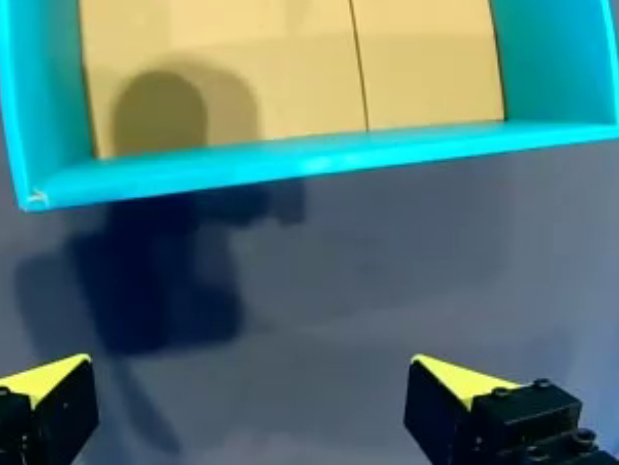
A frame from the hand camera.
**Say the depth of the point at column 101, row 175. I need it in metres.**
0.19 metres

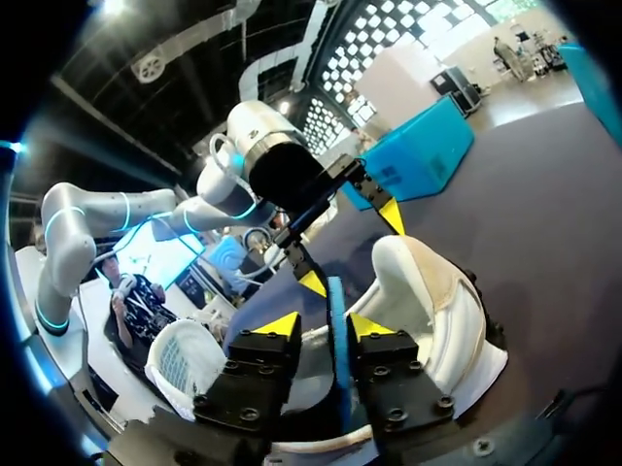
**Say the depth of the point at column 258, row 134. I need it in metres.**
0.24 metres

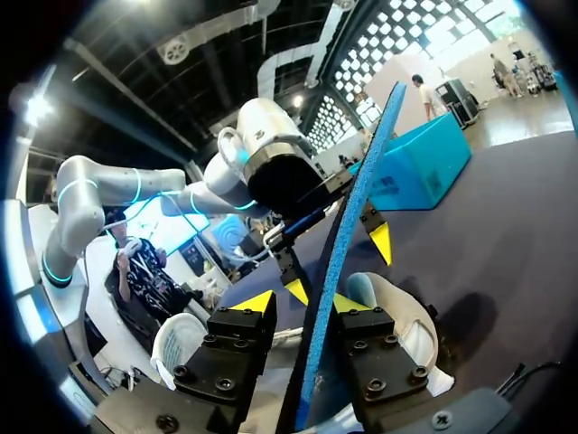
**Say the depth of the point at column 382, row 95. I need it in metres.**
4.60 metres

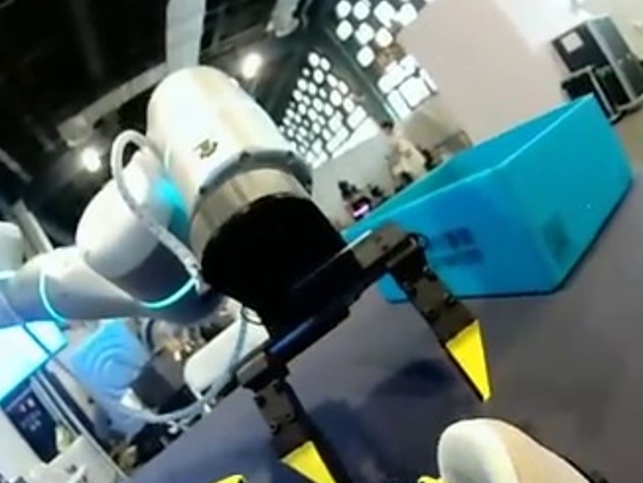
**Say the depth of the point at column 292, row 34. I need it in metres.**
7.29 metres

